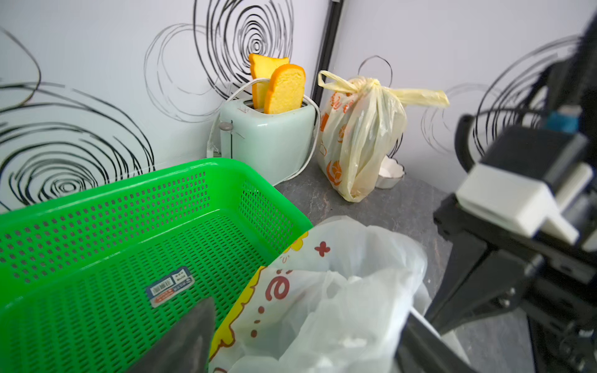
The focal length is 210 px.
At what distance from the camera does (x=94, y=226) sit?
0.282 m

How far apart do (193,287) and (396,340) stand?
0.994 feet

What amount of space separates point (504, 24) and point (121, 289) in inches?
35.69

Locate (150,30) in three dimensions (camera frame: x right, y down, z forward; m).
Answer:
(-0.265, -0.268, 0.377)

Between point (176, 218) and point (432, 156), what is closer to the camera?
point (176, 218)

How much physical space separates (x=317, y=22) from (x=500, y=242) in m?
0.770

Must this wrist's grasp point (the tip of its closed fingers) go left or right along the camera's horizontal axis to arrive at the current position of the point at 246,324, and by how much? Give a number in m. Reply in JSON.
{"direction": "left", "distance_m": 0.044}

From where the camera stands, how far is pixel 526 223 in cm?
10.1

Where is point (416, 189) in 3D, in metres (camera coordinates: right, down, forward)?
(0.355, 0.004, 0.618)

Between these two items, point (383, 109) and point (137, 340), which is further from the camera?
point (383, 109)

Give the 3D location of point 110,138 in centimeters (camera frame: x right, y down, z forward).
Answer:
(-36.0, -9.1, 40.2)

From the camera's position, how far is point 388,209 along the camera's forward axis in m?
0.525

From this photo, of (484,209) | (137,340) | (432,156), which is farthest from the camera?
(432,156)

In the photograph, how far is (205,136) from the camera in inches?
22.16

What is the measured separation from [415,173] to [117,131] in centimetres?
83.5

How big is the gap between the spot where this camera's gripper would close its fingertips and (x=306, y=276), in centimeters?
9.5

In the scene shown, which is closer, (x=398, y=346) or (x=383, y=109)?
(x=398, y=346)

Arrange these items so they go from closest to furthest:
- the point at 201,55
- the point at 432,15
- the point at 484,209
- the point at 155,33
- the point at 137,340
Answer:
1. the point at 484,209
2. the point at 137,340
3. the point at 155,33
4. the point at 201,55
5. the point at 432,15

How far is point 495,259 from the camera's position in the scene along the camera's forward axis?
0.149 m

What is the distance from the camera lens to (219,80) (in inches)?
20.64

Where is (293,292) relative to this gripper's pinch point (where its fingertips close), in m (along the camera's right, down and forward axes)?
(-0.003, 0.034, 0.085)

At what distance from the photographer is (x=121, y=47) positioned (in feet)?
1.173

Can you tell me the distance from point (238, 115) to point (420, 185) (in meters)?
0.568

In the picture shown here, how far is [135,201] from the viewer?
0.306 meters

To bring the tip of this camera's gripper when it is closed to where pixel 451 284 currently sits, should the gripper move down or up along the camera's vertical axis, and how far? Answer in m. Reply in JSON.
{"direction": "down", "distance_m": 0.019}

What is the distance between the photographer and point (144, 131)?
44.2 cm

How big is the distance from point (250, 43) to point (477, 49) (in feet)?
1.926
